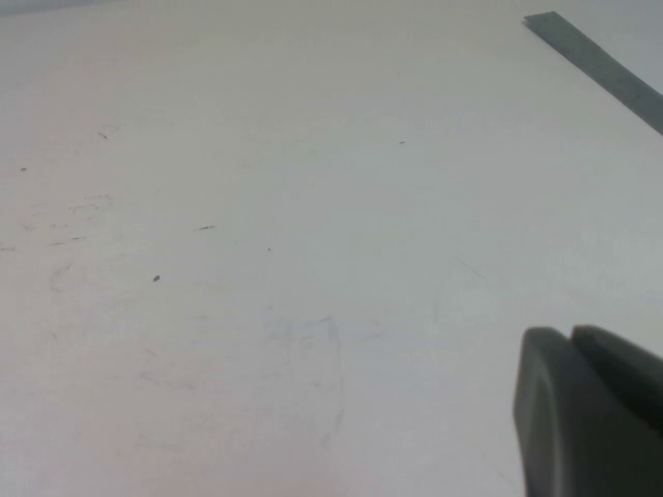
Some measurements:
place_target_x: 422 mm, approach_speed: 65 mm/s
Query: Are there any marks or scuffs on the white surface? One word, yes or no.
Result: Yes
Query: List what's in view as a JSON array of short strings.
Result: ["white scuffed surface", "grey strip", "dark gripper fingers"]
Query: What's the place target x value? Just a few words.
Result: 422 mm
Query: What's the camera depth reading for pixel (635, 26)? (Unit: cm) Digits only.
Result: 57.7
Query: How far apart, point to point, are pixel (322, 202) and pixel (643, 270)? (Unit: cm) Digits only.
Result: 20.0
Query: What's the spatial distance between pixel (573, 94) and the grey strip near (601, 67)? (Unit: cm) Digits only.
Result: 5.5
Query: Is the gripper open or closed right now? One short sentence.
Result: The gripper looks closed, with its fingertips together.
